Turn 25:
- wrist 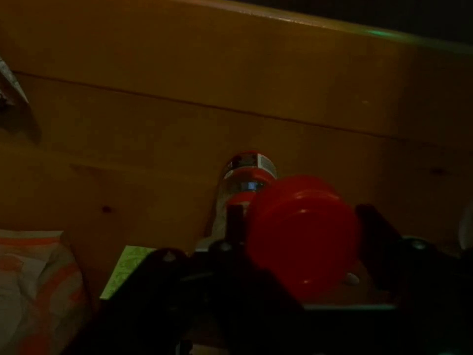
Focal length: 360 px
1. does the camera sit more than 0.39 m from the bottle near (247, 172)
No.
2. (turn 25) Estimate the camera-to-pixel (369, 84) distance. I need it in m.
0.313 m.
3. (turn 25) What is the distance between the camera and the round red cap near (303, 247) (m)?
0.154 m.
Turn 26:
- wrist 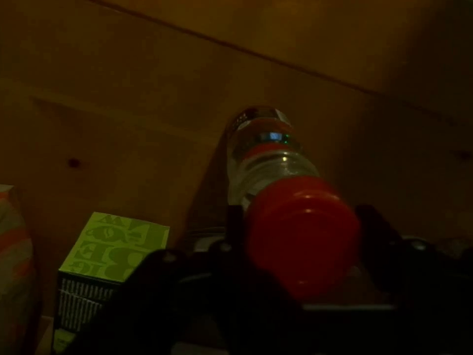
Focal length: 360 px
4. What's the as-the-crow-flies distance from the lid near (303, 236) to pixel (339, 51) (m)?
0.175 m.
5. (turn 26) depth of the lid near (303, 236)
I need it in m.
0.151 m.
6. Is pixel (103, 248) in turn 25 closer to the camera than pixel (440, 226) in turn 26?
No.
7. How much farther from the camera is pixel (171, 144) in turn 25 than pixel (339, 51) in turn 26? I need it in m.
0.071 m.
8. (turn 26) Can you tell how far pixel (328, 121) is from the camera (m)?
0.293 m.
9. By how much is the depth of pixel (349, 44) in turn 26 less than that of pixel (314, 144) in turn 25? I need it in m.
0.069 m.
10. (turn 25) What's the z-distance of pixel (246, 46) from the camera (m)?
0.303 m.
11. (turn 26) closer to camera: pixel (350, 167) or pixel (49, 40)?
Pixel (49, 40).
